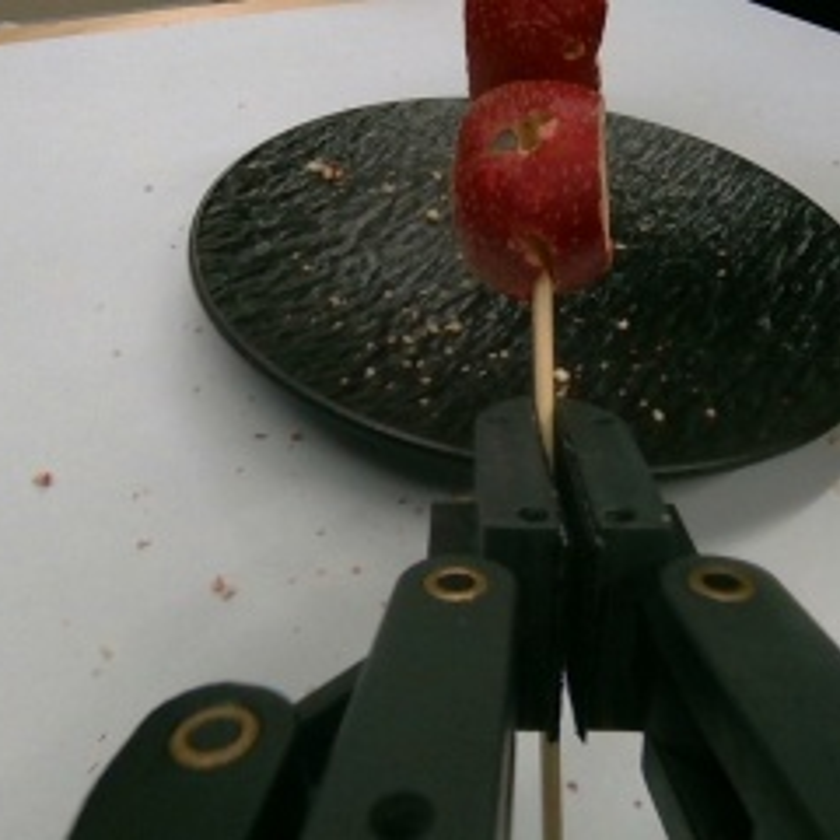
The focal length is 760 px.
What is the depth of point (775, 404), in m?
0.19
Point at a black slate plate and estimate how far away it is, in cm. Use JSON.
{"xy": [726, 341], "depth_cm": 22.1}
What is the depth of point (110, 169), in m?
0.29
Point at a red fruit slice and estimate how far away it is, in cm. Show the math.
Pixel: (530, 187)
Edge pixels: (524, 81), (535, 281)
Apparent size = sqrt((535 - 524)^2 + (281 - 81)^2) = 200 px
Real size ≈ 2.8 cm
Distance = focal length * real size / apparent size = 760 * 2.8 / 200 = 10.6 cm
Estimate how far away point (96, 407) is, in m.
0.20
